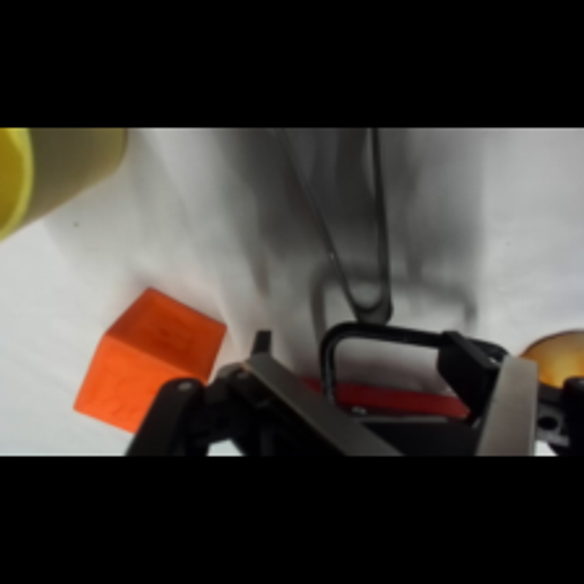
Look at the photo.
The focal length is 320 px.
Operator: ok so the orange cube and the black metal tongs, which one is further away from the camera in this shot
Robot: black metal tongs
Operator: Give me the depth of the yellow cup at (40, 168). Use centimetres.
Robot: 9.4
